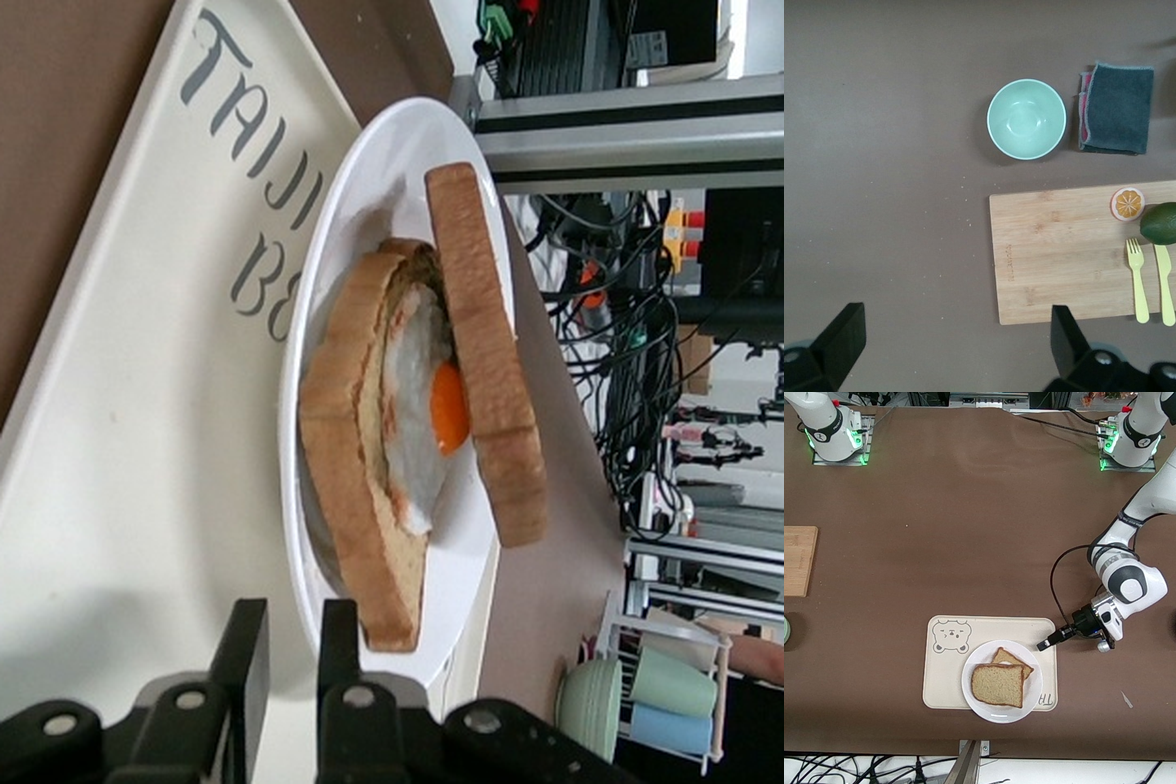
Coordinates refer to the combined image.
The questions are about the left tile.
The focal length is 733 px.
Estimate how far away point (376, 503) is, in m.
0.219
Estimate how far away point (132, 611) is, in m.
0.190
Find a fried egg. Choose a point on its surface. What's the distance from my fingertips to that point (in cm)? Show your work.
Where the fingertips would meet: at (296, 641), depth ≈ 16.4 cm
Fried egg: at (439, 412), depth ≈ 26.0 cm
Ahead = object depth - fingertip depth = 26.0 - 16.4 = 9.6 cm
Right of the fingertips ≈ 4.5 cm
Down from the fingertips ≈ -4.6 cm
Straight-line distance = sqrt(ahead^2 + right^2 + down^2) = sqrt(9.6^2 + 4.5^2 + (-4.6)^2) = 11.6 cm
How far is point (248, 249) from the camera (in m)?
0.226
